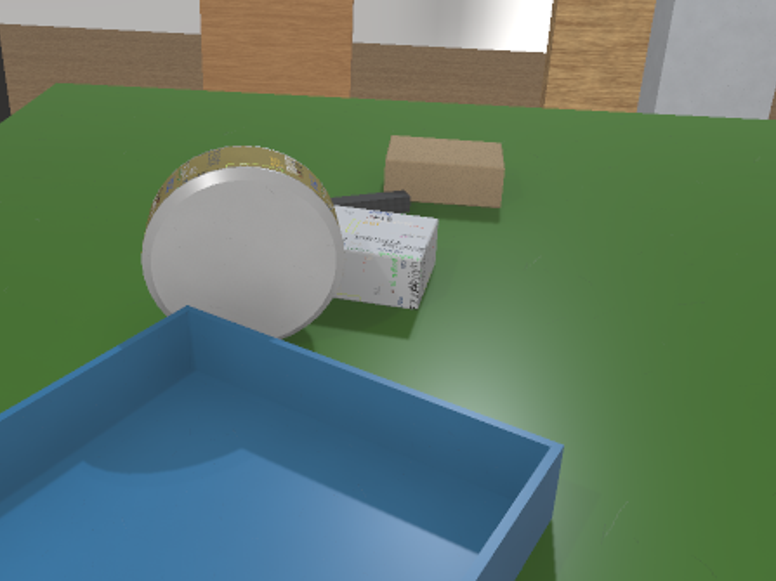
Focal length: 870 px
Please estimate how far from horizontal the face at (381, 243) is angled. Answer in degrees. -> 0 deg
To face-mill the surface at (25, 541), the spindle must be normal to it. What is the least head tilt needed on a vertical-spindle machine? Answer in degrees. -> 0 deg
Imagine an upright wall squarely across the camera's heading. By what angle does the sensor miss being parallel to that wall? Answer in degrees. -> 28 deg
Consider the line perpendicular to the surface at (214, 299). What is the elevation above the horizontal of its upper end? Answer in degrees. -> 0 deg
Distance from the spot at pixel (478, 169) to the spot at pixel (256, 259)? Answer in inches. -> 8.3 inches
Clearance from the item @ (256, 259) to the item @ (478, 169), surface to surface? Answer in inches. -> 5.7 inches
